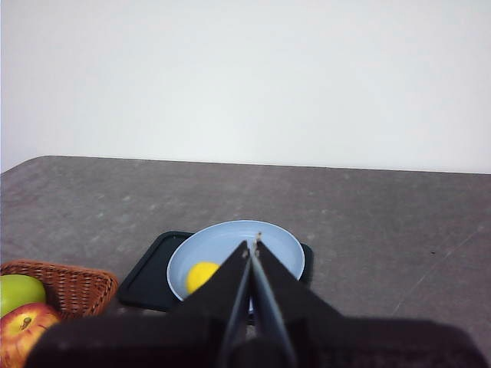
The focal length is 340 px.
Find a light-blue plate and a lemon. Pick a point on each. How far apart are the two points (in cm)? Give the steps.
Light-blue plate: at (212, 244), depth ≈ 55.4 cm
Lemon: at (202, 271), depth ≈ 44.3 cm
Offset in the image plane ≈ 1.4 cm
Depth offset = 55.4 − 44.3 = 11.1 cm
Distance = √(offset in the image plane² + depth offset²) = √(1.4² + 11.1²) = 11.2 cm
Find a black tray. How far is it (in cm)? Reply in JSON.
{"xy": [143, 289], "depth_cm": 49.9}
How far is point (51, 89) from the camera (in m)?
0.895
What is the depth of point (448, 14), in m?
0.627
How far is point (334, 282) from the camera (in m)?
0.493
